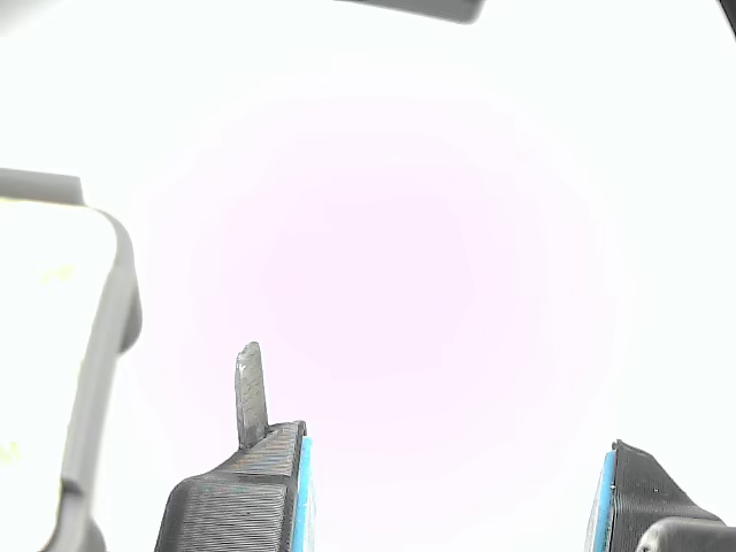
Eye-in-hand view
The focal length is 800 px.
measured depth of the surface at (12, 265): 0.307 m
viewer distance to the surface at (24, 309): 0.297 m
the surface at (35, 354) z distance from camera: 0.288 m
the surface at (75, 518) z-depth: 0.259 m
